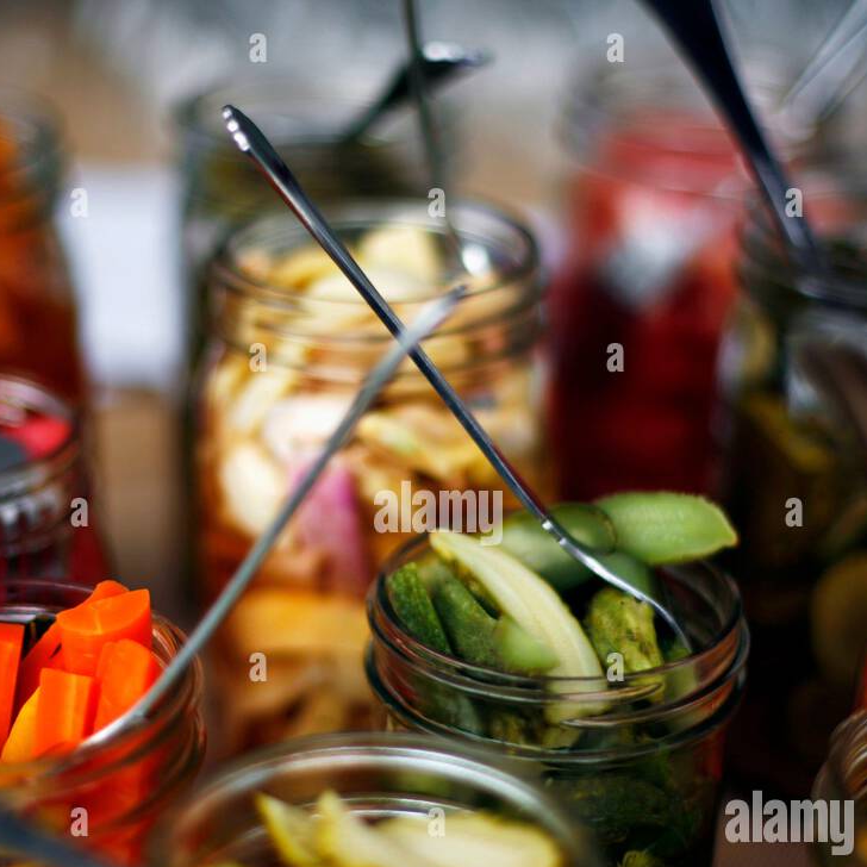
<question>How much extra distance from the camera does the jar of pickled cucumber seen at (818, 453) have compared with the sliced green cucumber seen at (524, 607)?</question>
<answer>0.107m</answer>
<question>What's the range from the camera to the jar rim seen at (423, 759)?</question>
<answer>0.460m</answer>
<question>How far does the spot at pixel (472, 610) lie from the point of view of this shot?</question>
<answer>0.510m</answer>
